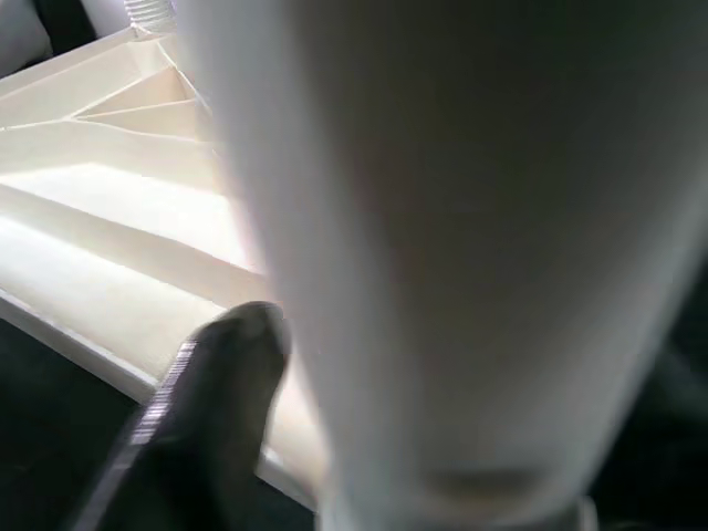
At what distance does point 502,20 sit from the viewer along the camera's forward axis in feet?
0.28

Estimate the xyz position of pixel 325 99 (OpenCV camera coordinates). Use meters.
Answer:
(-0.005, -0.031, 0.085)

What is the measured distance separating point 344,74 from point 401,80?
11 mm

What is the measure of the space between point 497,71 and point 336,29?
3.2 centimetres

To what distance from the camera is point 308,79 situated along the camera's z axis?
0.09 metres

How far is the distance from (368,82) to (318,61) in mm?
11

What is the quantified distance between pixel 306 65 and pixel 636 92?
6.3 cm

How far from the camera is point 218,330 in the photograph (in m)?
0.08

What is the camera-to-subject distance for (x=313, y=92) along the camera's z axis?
86mm

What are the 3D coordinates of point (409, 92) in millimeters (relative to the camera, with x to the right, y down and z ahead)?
(10, -31, 81)

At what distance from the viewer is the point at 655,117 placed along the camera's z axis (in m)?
0.09

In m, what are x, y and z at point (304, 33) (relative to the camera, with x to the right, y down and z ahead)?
(-0.009, -0.041, 0.080)

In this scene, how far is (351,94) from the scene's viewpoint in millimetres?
80

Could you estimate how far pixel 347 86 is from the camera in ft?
0.26

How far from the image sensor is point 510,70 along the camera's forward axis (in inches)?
3.37

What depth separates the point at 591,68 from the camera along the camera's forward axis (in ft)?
0.27
